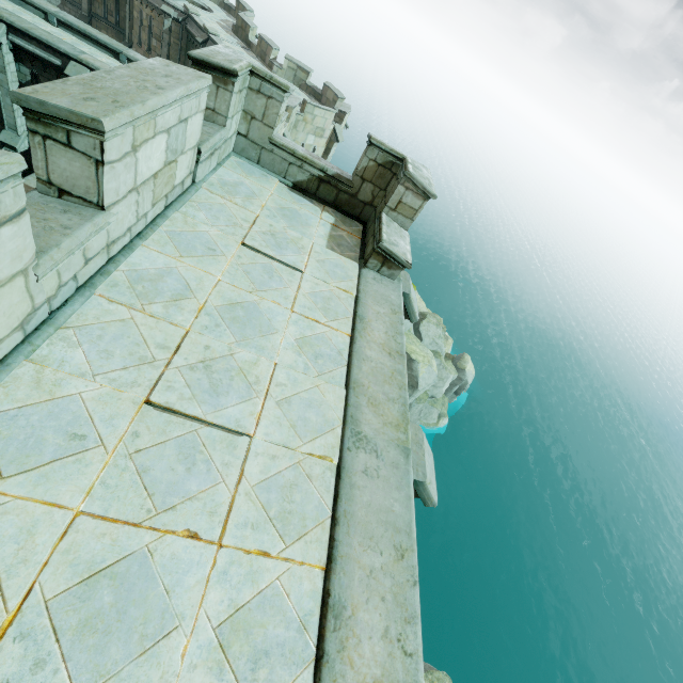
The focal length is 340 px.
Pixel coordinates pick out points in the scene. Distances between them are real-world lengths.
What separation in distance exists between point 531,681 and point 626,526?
85.5 ft

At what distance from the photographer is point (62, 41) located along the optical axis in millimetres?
14648

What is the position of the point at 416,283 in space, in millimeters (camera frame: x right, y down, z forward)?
(14830, -11464, 67312)

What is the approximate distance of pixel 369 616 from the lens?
2504 millimetres

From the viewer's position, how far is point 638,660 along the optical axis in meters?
39.1

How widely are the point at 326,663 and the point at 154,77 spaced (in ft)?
17.1

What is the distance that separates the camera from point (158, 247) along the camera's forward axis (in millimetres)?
3871

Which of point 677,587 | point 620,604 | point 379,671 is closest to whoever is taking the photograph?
point 379,671

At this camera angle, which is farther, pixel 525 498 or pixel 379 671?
pixel 525 498

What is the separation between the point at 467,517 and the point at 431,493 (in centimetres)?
4389

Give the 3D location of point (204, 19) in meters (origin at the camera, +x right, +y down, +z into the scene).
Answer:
(-11.21, -26.31, 27.92)

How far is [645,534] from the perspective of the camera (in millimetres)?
53469

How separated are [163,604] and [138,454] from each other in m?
0.99

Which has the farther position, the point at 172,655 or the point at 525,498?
the point at 525,498

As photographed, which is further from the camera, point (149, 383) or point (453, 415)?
point (453, 415)

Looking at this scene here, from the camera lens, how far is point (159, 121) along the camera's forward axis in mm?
3273

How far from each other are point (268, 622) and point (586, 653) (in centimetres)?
5849

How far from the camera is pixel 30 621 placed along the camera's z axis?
1.82 metres

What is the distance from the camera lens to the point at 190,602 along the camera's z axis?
215 cm

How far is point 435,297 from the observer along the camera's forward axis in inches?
2635

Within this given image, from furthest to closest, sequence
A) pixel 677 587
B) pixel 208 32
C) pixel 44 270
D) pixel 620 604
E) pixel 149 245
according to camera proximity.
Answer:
pixel 677 587 > pixel 620 604 > pixel 208 32 > pixel 149 245 > pixel 44 270

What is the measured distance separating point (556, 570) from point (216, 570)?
54.3 meters

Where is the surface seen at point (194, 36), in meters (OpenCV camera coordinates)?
(-11.54, -23.96, 26.86)
